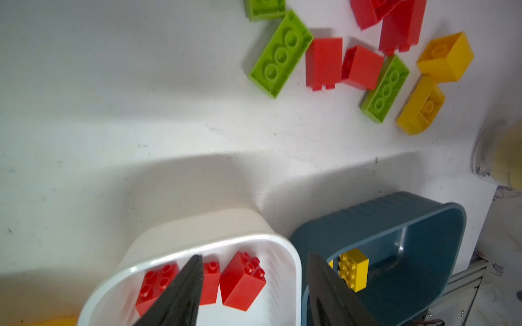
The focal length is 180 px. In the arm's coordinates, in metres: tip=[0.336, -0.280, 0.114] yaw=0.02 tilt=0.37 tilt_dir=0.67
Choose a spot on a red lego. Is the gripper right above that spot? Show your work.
Red lego: at (242, 280)
Going straight down, the gripper lands at: (225, 187)
Gap right in the picture ≈ 0.009 m
Gap up in the picture ≈ -0.084 m
Picture right, in the arm's axes = (cos(yaw), sin(yaw)) = (cos(0.02), sin(0.02)) = (1.000, 0.020)
Picture up, in the arm's axes = (-sin(yaw), cos(yaw)) = (-0.020, 1.000)
Move = gap right × picture right + gap up × picture up = 0.009 × (1.000, 0.020) + (-0.084) × (-0.020, 1.000) = (0.011, -0.084) m
New position = tip + move = (0.336, -0.280) + (0.011, -0.084) = (0.347, -0.364) m
Distance to move = √(0.011² + (-0.084)²) = 0.085 m
Lined up (within 0.02 m)? 0.085 ≥ 0.02, so no
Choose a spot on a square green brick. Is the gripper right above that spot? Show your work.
Square green brick: at (276, 11)
Going straight down, the gripper lands at: (225, 187)
Gap right in the picture ≈ 0.048 m
Gap up in the picture ≈ 0.150 m
Picture right, in the arm's axes = (cos(yaw), sin(yaw)) = (cos(0.02), sin(0.02)) = (1.000, 0.020)
Picture up, in the arm's axes = (-sin(yaw), cos(yaw)) = (-0.020, 1.000)
Move = gap right × picture right + gap up × picture up = 0.048 × (1.000, 0.020) + 0.150 × (-0.020, 1.000) = (0.045, 0.151) m
New position = tip + move = (0.336, -0.280) + (0.045, 0.151) = (0.381, -0.129) m
Distance to move = √(0.045² + 0.151²) = 0.158 m
Lined up (within 0.02 m)? 0.158 ≥ 0.02, so no
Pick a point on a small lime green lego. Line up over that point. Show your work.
Small lime green lego: at (292, 37)
Going straight down, the gripper lands at: (225, 187)
Gap right in the picture ≈ 0.066 m
Gap up in the picture ≈ 0.134 m
Picture right, in the arm's axes = (cos(yaw), sin(yaw)) = (cos(0.02), sin(0.02)) = (1.000, 0.020)
Picture up, in the arm's axes = (-sin(yaw), cos(yaw)) = (-0.020, 1.000)
Move = gap right × picture right + gap up × picture up = 0.066 × (1.000, 0.020) + 0.134 × (-0.020, 1.000) = (0.063, 0.135) m
New position = tip + move = (0.336, -0.280) + (0.063, 0.135) = (0.399, -0.145) m
Distance to move = √(0.063² + 0.135²) = 0.149 m
Lined up before the move (within 0.02 m)? 0.149 ≥ 0.02, so no
